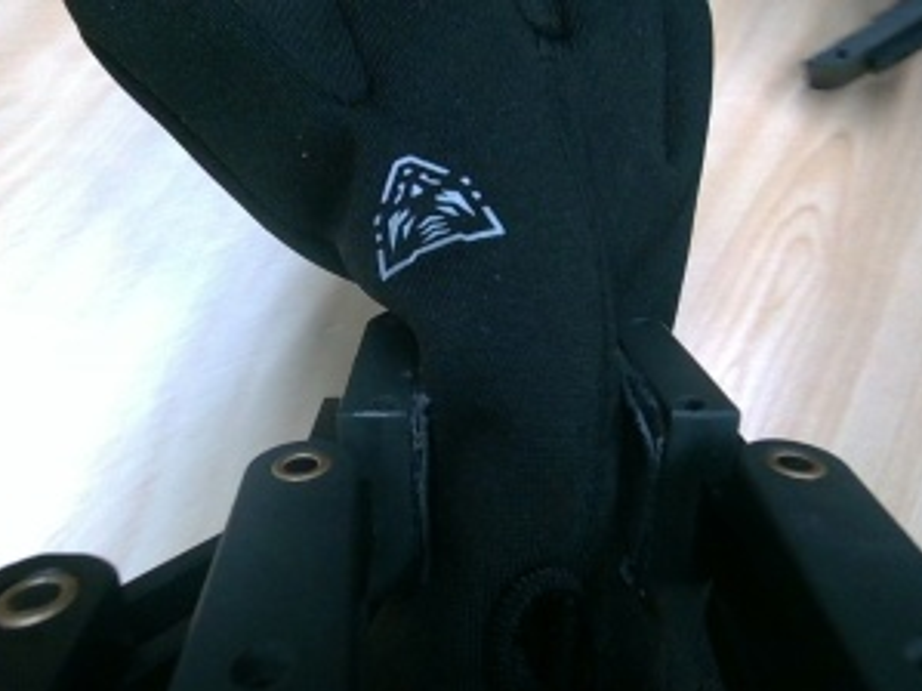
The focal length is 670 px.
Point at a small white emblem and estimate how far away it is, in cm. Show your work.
Position in the image: (433, 220)
Opposite edges: (374, 226), (475, 188)
Apparent size = √((475 − 374)² + (226 − 188)²) = 108 px
Physical size ≈ 1.5 cm
Distance from the camera = focal length × physical size / apparent size = 670 × 1.5 / 108 = 9.3 cm
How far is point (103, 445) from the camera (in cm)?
18.4
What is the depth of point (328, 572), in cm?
6.0
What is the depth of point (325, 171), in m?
0.100
